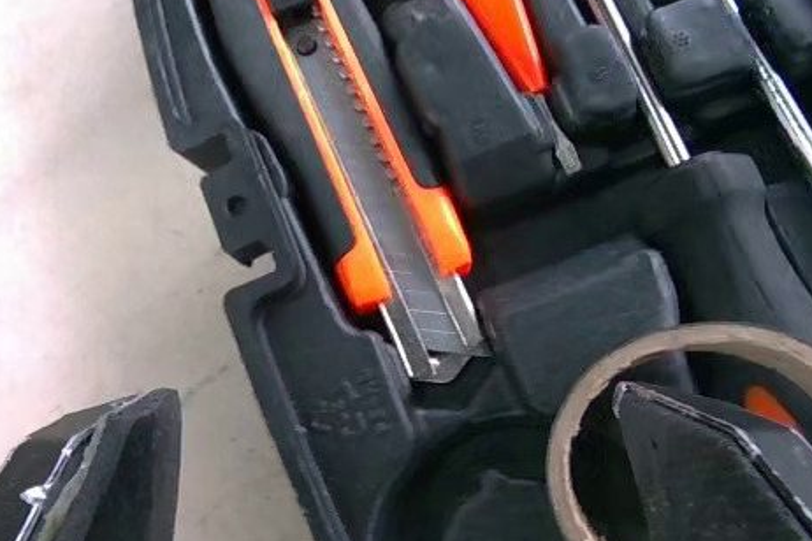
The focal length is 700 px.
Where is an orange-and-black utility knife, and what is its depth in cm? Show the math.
Position in the image: (301, 39)
Edges: (284, 161), (406, 111)
Size in pixels = sqrt((406 - 284)^2 + (161 - 111)^2) = 132 px
Physical size: about 3.0 cm
Distance = focal length * physical size / size in pixels = 700 * 3.0 / 132 = 15.9 cm
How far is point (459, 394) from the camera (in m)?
0.147
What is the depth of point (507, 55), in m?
0.154
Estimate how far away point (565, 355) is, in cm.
13.9
